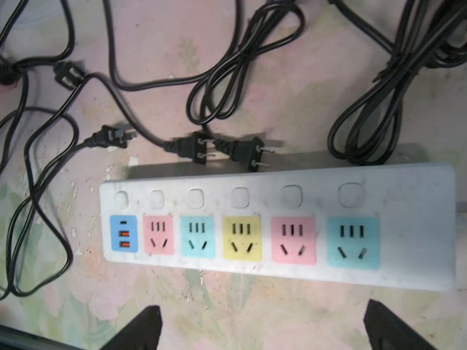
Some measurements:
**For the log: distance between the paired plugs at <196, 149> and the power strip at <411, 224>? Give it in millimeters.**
178 mm.

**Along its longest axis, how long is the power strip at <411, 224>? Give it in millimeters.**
298 mm.

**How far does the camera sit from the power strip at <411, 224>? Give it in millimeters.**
136 mm.

